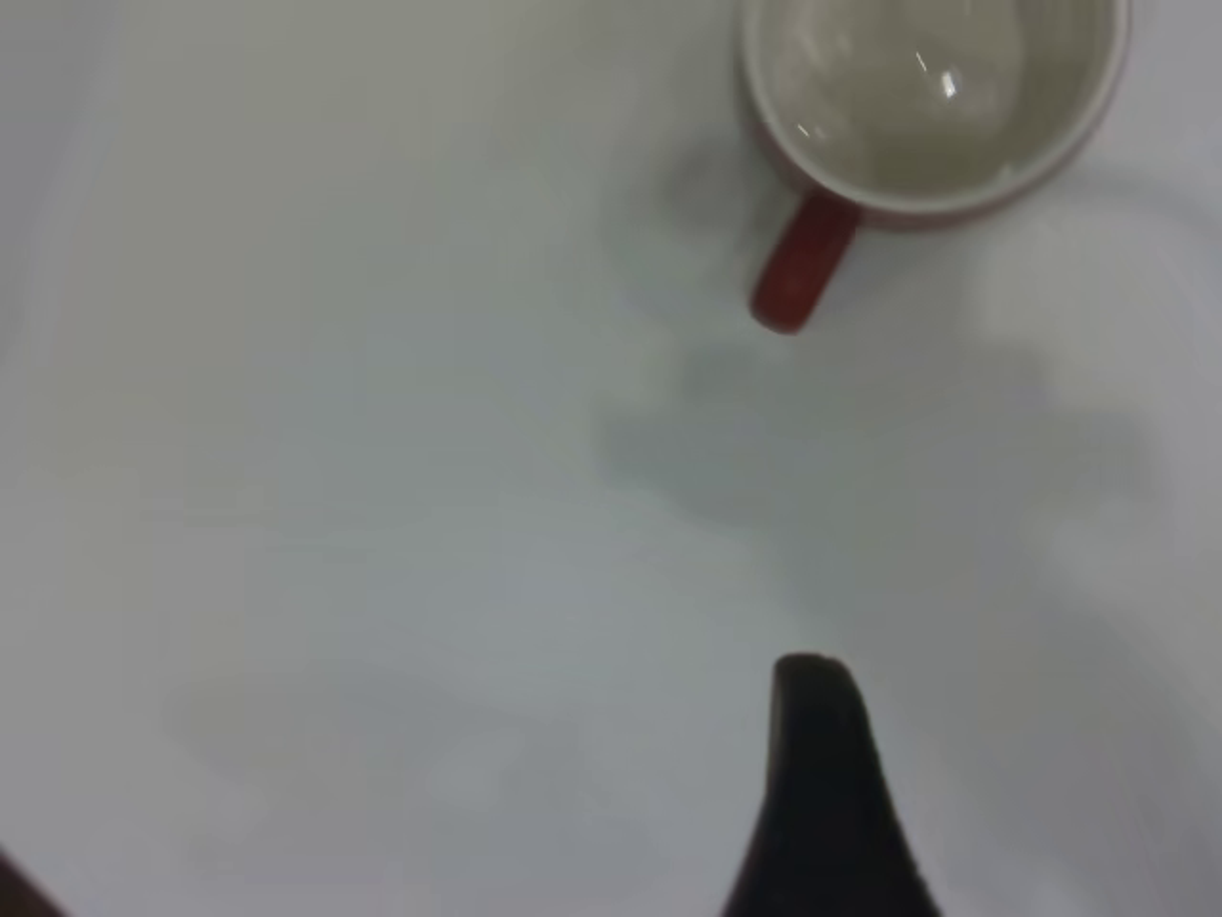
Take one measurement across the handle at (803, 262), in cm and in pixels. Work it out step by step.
Physical size ≈ 1.6 cm
Opposite edges: (777, 248), (829, 276)
Size in the image = √((829 - 777)² + (276 - 248)²) = 59 px
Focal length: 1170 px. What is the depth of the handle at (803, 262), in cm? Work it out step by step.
Distance = focal length × physical size / size in the image = 1170 × 1.6 / 59 = 31.7 cm
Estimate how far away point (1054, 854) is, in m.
0.384
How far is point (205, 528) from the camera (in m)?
0.423
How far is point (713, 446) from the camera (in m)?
0.379
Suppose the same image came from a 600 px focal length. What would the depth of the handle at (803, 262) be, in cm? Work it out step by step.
Distance = focal length × physical size / size in the image = 600 × 1.6 / 59 = 16.3 cm
